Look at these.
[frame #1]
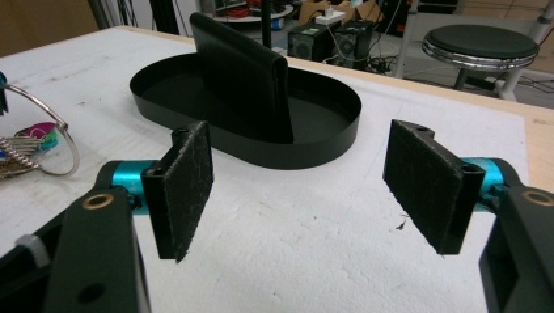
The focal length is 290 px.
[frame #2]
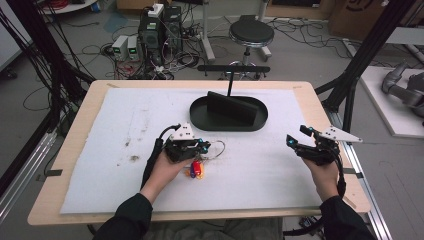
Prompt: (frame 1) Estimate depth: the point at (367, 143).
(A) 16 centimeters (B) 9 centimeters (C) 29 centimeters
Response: (C)

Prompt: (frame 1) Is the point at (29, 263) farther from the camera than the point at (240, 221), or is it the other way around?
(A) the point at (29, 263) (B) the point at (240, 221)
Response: (B)

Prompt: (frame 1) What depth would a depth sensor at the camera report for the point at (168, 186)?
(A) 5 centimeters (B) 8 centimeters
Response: (B)

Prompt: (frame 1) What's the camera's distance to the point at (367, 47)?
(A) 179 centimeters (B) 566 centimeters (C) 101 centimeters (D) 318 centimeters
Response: (A)

